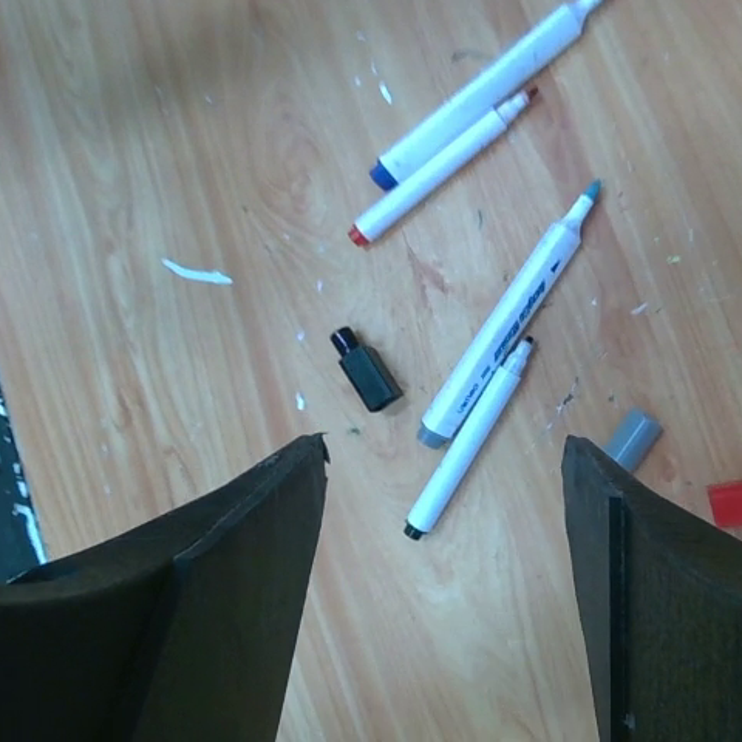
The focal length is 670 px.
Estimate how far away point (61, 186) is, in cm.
29.2
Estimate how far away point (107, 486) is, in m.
0.28
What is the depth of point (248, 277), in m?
0.27
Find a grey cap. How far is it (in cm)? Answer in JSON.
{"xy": [636, 436], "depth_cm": 22.5}
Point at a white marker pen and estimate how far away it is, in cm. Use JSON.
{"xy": [535, 279], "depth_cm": 23.5}
